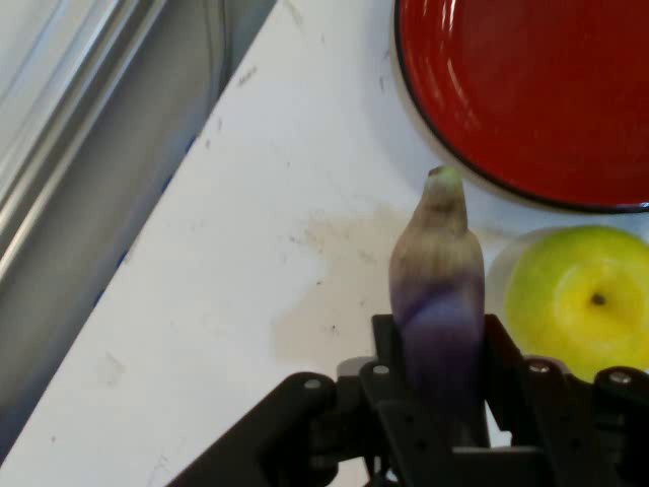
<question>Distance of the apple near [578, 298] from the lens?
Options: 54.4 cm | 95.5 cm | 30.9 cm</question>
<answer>30.9 cm</answer>
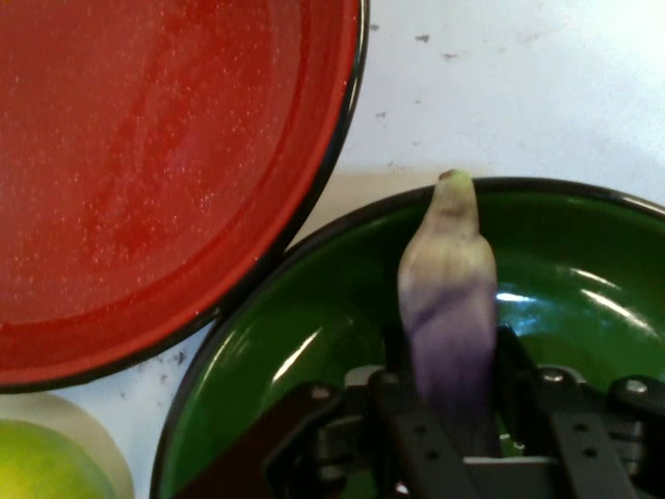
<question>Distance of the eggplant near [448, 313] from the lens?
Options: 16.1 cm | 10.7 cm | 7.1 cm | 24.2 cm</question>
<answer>16.1 cm</answer>
